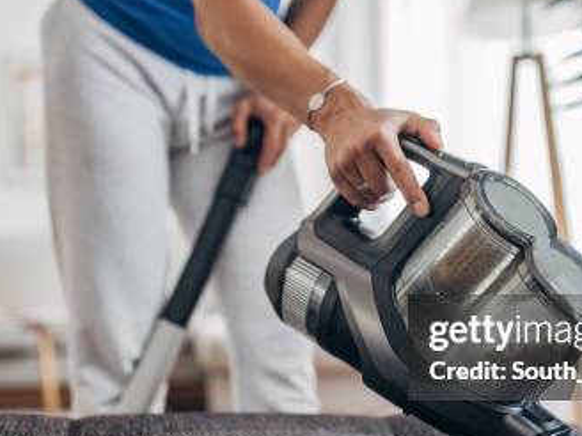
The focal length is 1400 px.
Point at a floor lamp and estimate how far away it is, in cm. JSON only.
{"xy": [522, 27], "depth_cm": 366.4}
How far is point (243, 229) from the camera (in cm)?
215.6
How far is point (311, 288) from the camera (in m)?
1.72
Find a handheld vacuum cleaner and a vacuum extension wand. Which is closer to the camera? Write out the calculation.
Handheld vacuum cleaner: at (451, 268), depth ~ 160.7 cm
Vacuum extension wand: at (194, 275), depth ~ 213.1 cm
Comparison: 160.7 < 213.1
Answer: handheld vacuum cleaner
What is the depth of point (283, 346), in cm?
215.2
